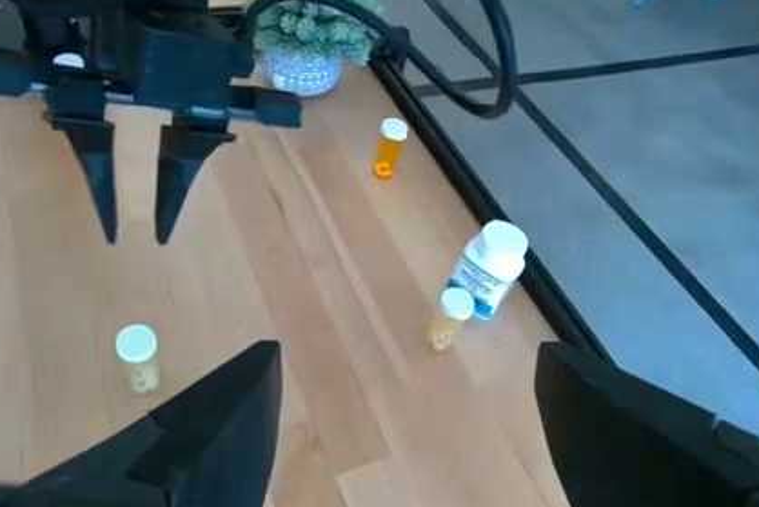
To drag the small medicine bottle seen at column 137, row 344 away from the centre of the photo, which way should it be pulled, right or left?
left
If this photo were rotated 180 degrees, would the white bottle seen at column 491, row 264 end up to the right or left of the small medicine bottle seen at column 137, row 344?
left
